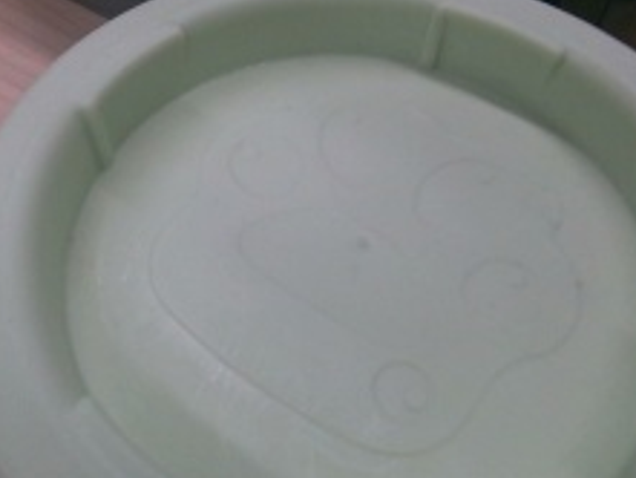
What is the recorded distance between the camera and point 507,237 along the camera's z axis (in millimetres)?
85

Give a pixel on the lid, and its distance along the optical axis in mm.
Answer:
(387, 280), 80 mm

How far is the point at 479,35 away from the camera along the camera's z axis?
0.312 ft

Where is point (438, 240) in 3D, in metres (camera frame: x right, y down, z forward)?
(0.016, 0.000, 0.084)

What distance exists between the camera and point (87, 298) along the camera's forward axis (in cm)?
7.5

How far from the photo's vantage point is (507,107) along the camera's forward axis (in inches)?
3.85

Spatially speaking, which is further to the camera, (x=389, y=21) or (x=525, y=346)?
(x=389, y=21)

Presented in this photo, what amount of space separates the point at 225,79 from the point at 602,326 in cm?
6.5

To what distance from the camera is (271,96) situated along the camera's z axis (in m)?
0.097

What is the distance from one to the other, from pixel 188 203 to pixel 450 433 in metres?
0.044

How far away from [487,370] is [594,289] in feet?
0.062

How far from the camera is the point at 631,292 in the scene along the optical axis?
0.081m

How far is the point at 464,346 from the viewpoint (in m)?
0.076

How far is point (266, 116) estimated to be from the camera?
9.3 centimetres

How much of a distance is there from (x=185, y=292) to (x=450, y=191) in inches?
1.53

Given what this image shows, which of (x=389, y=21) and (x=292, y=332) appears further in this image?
(x=389, y=21)

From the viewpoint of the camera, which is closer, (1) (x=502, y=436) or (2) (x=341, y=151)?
(1) (x=502, y=436)

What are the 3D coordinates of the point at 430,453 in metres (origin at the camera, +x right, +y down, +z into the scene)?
(0.012, 0.023, 0.068)
